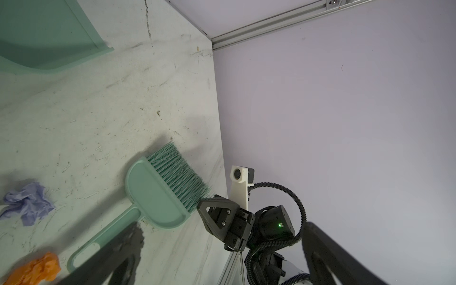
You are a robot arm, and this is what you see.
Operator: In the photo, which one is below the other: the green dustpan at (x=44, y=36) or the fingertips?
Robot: The fingertips.
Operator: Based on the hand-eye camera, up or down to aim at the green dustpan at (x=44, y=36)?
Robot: Up.
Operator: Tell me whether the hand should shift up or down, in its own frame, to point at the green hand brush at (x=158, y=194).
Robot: Down.
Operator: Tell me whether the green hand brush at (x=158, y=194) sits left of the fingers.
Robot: Yes.
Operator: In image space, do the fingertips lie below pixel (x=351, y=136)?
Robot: Yes.
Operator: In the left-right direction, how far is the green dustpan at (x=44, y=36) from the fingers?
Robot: Left by 18.6 centimeters.
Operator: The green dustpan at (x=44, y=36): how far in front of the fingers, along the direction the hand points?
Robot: 13.6 centimeters.
